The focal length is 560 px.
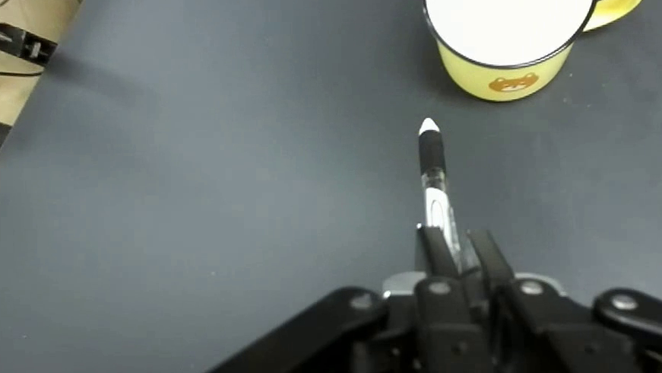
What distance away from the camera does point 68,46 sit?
495 millimetres

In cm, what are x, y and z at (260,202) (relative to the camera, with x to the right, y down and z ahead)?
(-5.4, 1.3, 42.7)

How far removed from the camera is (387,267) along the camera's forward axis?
0.394 m

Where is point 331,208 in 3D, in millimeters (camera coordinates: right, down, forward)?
(0, 16, 412)

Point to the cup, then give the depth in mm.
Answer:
(467, 74), 351 mm

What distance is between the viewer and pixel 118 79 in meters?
0.477

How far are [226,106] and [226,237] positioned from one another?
103 mm

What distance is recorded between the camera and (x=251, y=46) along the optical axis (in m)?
0.447

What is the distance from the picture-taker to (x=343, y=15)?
1.410 ft

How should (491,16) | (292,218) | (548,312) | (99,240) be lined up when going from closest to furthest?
1. (548,312)
2. (491,16)
3. (292,218)
4. (99,240)

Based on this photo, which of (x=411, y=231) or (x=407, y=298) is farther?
(x=411, y=231)

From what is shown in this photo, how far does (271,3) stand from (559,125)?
0.783 feet

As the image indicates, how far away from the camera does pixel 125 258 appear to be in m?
0.452

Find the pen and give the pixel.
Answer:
[431, 152]

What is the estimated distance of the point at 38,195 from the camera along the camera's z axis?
48.2 centimetres

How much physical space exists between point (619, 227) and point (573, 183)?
41 millimetres

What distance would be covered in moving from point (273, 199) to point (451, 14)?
18.9 cm

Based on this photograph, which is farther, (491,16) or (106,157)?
(106,157)

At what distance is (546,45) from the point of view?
0.300 m
